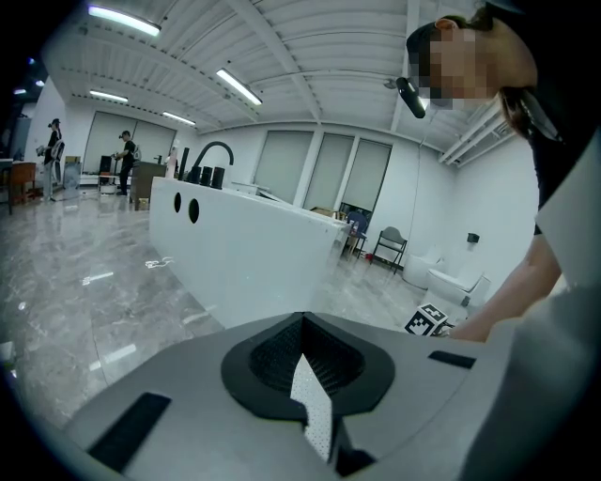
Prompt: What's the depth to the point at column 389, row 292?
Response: 1.48 metres

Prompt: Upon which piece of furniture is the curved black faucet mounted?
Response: On the white counter.

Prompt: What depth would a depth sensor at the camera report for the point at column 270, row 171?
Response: 3.77 metres

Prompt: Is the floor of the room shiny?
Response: Yes, the floor is shiny and reflects the lights.

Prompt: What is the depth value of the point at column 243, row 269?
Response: 0.44 metres

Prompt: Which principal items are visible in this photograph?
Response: The photograph shows a gripper, a white counter, a black faucet, a chair, window blinds, ceiling lights, toilets and several people.

